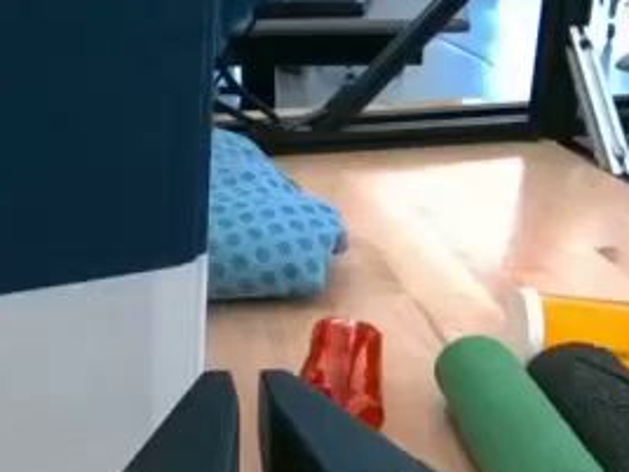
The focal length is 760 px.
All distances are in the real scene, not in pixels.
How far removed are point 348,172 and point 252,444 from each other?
403 mm

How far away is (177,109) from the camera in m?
0.15

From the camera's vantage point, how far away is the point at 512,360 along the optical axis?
1.195 feet

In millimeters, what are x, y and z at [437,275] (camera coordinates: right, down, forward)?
(78, 27, 528)

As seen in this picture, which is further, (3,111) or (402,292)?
(402,292)

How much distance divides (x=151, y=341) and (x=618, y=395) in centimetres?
24.3

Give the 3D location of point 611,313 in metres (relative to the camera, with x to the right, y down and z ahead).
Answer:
(0.143, 0.039, 0.407)

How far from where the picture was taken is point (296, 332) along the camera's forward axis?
1.485ft

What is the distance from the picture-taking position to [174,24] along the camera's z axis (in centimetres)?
14.2

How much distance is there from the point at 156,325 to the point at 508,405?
0.21m

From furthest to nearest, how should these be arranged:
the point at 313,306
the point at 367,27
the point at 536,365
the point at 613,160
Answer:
the point at 367,27, the point at 613,160, the point at 313,306, the point at 536,365

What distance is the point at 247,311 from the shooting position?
47.4 centimetres

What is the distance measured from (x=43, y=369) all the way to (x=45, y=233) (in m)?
0.03

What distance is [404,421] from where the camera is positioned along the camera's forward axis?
37.9cm

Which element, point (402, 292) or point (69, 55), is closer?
point (69, 55)

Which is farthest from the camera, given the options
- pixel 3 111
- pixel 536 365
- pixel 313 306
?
pixel 313 306

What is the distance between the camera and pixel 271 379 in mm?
103

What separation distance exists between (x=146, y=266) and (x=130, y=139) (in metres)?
0.03

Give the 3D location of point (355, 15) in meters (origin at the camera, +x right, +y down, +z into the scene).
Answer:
(0.053, -0.321, 1.149)

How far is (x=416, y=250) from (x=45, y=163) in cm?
43.8

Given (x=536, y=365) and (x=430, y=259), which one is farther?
(x=430, y=259)

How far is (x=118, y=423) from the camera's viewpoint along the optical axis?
166 millimetres

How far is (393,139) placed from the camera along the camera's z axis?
2.613ft
